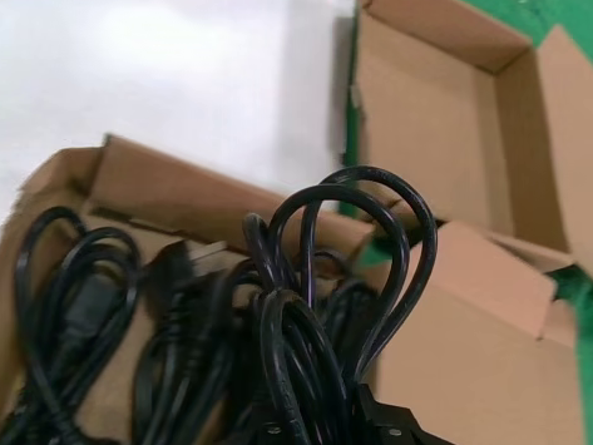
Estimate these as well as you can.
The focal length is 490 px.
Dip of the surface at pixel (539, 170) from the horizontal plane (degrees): 82
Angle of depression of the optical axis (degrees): 57
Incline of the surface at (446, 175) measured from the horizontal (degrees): 2
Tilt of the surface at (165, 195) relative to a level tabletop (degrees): 71
